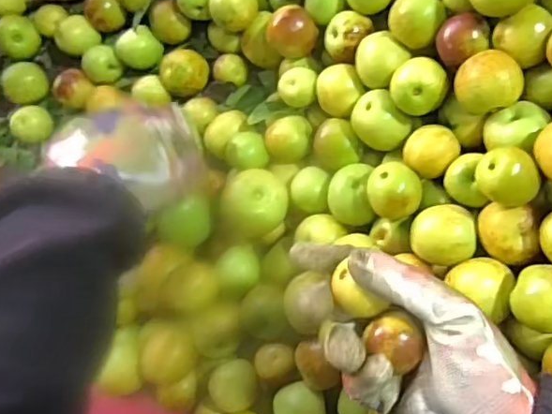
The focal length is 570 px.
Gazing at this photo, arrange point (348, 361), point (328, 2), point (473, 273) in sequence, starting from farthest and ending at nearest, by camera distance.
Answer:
point (328, 2) → point (473, 273) → point (348, 361)

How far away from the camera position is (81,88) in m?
0.510

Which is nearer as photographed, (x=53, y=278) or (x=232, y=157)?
(x=53, y=278)

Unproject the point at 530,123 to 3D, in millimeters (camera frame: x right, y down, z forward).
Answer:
(152, -50, 322)

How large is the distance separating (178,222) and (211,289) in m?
0.063

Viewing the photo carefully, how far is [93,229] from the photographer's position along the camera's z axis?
0.314 m

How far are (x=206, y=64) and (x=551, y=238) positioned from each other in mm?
308

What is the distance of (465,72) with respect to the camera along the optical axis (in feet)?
1.074

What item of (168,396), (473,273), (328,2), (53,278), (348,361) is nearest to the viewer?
(348,361)

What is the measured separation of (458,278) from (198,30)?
0.317 metres

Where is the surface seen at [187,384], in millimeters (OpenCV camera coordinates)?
(-67, 138, 460)

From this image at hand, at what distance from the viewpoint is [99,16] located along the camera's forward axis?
0.507 meters

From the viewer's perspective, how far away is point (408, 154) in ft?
1.188

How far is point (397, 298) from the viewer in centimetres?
27.0

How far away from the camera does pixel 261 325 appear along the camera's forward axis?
16.31 inches

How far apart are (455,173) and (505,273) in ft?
0.226

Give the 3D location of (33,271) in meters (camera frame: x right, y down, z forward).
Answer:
(-0.117, 0.031, 0.292)

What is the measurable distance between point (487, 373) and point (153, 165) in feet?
0.793

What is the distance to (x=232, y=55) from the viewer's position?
1.535 feet

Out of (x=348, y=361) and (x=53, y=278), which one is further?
(x=53, y=278)

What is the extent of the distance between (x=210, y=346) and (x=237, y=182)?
0.397 feet

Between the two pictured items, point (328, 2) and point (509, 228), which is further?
point (328, 2)

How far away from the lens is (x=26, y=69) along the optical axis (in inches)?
21.11
